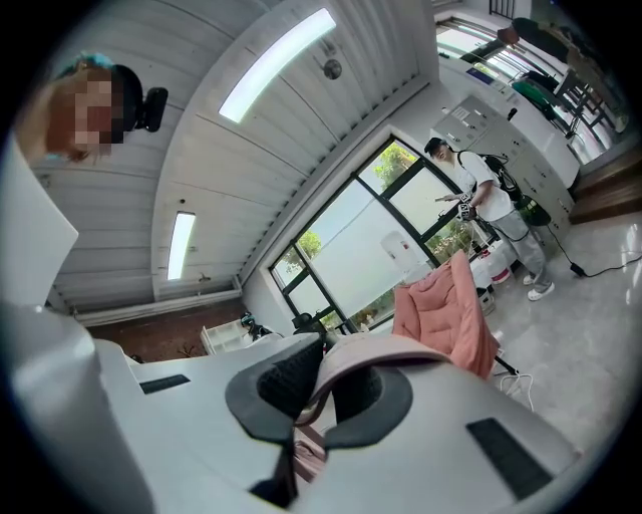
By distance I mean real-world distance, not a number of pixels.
Straight-line distance, the spot at pixel column 338, row 327 to the spot at pixel column 424, row 144: 2.98m.
Relative to the camera, the spot at pixel column 400, row 229 sits at a depth of 2.17m.
The range from the camera to the spot at pixel column 269, row 162 is 1.79m.
The spot at pixel column 268, row 275 is at a depth of 3.40m.
